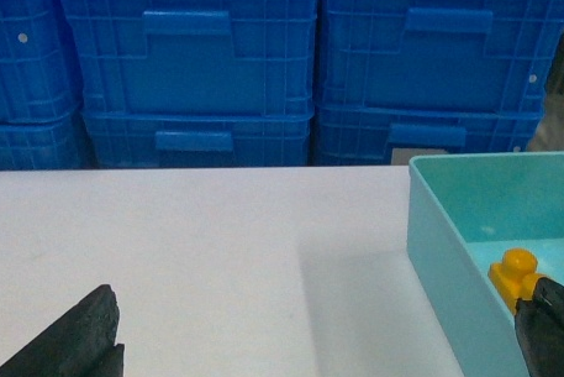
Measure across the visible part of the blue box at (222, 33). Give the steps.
Real span ≈ 29.1 cm
Endpoints: (74, 33), (314, 33)
Span in pixels = 314 - 74 = 240 px
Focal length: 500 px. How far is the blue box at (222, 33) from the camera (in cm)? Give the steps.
Distance = focal length × real span / span in pixels = 500 × 29.1 / 240 = 60.6 cm
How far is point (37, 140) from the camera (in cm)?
62.9
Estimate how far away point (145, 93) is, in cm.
64.6
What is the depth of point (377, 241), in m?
0.520
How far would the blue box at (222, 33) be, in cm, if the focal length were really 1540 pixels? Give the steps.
Distance = focal length × real span / span in pixels = 1540 × 29.1 / 240 = 186.7 cm
